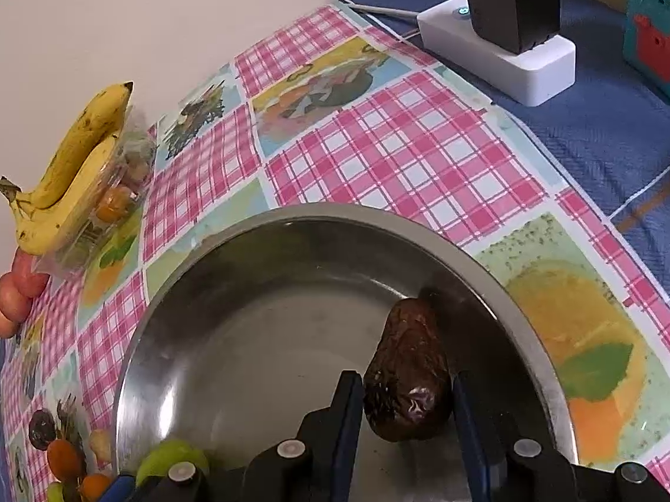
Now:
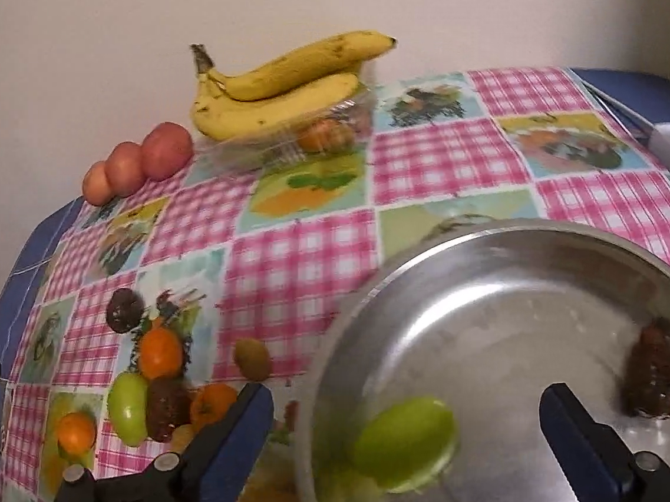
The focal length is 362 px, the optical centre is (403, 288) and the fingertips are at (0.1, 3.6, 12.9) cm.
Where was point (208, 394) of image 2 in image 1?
[83, 487]
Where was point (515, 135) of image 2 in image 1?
[263, 111]
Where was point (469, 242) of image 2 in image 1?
[179, 286]
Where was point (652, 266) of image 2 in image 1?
[365, 223]
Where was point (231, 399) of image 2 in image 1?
[104, 486]
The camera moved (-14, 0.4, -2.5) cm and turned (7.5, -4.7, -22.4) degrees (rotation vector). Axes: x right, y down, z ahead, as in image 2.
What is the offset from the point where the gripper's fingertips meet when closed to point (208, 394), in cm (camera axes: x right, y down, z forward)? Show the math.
Same point in image 1: (83, 487)
Lens distortion: too large to triangulate
Estimated depth ~ 17.7 cm
Right of the camera ~ -11.0 cm
Down from the camera ~ 6.0 cm
From the fingertips = (right, down, depth) - fingertips = (-11.0, 6.0, 17.7) - (0.1, 3.6, 12.9) = (-11.1, 2.4, 4.8) cm
If I closed now, would that point be between the fingertips? no
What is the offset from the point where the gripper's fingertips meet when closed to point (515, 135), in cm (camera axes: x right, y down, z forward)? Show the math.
Same point in image 1: (263, 111)
Lens distortion: too large to triangulate
Estimated depth ~ 30.2 cm
Right of the camera ~ 10.3 cm
Down from the camera ~ -14.1 cm
From the fingertips = (right, down, depth) - fingertips = (10.3, -14.1, 30.2) - (0.1, 3.6, 12.9) = (10.2, -17.7, 17.3) cm
If I closed now, would that point be between the fingertips? no
